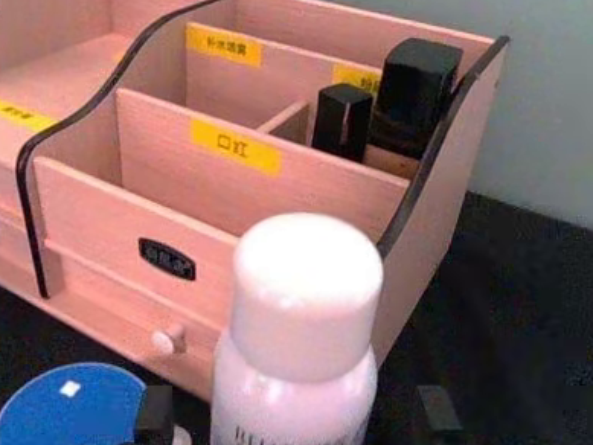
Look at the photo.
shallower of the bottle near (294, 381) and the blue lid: the bottle
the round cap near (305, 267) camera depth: 13.1 cm
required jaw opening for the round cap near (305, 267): 3.2 cm
